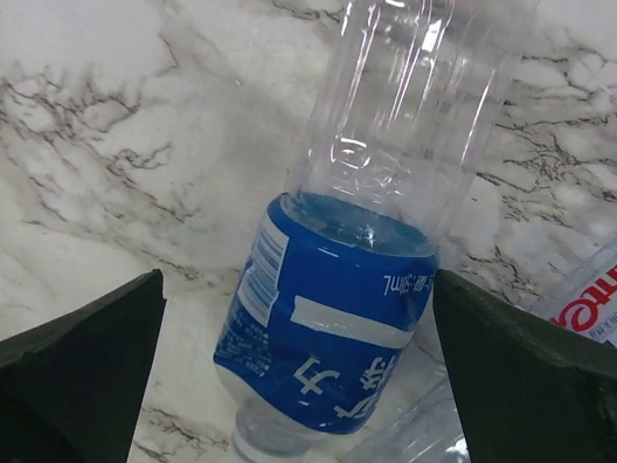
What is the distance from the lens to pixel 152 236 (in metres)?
0.217

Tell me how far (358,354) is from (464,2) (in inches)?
5.35

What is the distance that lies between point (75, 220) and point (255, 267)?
124mm

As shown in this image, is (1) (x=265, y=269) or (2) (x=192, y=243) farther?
(2) (x=192, y=243)

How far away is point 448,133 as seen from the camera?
0.584 feet

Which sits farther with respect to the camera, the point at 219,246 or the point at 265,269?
the point at 219,246

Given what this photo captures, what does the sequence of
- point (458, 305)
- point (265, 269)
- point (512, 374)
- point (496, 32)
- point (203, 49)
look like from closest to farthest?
point (512, 374) → point (458, 305) → point (265, 269) → point (496, 32) → point (203, 49)

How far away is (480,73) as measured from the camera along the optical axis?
17.3 cm

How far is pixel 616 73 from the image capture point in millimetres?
161

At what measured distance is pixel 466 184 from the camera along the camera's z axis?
17.9 centimetres

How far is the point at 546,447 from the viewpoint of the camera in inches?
2.97

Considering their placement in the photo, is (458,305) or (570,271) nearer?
(458,305)

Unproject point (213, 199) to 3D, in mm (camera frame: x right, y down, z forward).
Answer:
(-43, -14, 207)

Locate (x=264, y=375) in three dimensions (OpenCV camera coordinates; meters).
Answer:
(-0.015, 0.049, 0.155)

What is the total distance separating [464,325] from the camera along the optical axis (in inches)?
4.57

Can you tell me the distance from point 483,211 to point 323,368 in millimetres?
89

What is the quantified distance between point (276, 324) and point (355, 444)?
3.63 inches

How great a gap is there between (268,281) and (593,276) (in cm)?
10.6

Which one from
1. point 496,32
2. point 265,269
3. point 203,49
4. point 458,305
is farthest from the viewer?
point 203,49

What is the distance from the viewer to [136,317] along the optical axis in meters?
0.127

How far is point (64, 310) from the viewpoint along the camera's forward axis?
0.235 meters

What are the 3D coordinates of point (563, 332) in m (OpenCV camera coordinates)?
(0.051, 0.020, 0.091)

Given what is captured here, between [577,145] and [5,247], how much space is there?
27.2 centimetres
